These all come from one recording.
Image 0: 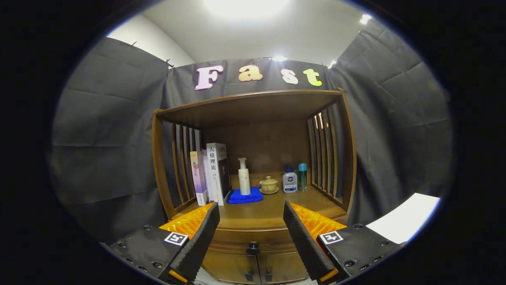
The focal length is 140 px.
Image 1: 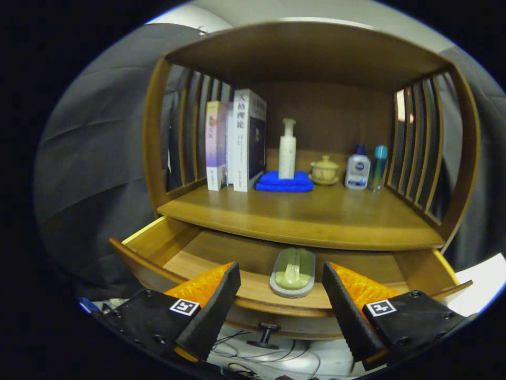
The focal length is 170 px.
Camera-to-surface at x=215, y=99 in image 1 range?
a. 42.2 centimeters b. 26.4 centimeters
a
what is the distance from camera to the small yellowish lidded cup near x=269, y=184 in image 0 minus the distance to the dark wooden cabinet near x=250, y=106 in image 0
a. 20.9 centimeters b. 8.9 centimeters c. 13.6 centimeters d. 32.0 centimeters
c
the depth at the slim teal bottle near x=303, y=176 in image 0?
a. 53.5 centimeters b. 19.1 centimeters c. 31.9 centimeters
a
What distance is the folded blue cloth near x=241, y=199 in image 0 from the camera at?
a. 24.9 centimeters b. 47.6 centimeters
b
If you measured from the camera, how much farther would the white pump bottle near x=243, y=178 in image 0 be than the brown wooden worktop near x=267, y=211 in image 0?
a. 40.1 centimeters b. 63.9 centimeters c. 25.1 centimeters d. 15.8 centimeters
d
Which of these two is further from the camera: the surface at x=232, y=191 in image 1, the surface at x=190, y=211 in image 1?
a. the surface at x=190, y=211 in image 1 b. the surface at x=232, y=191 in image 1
b
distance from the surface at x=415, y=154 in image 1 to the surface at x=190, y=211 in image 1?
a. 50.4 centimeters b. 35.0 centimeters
a
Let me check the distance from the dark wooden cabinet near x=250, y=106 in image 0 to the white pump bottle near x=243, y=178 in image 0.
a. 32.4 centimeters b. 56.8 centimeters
a
